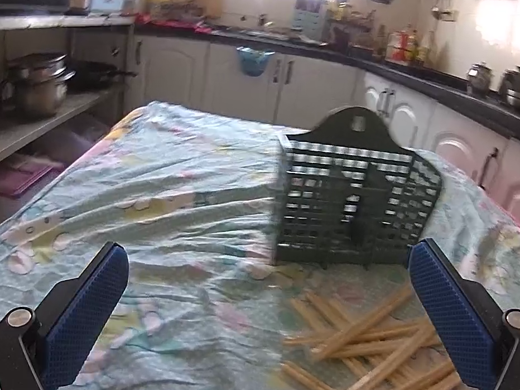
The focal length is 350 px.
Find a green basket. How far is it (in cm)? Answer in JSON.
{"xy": [358, 197], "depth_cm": 34.3}
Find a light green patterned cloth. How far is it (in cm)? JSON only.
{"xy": [181, 389], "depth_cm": 19.2}
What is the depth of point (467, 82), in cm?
137.4
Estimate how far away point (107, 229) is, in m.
0.34
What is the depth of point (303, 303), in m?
0.30
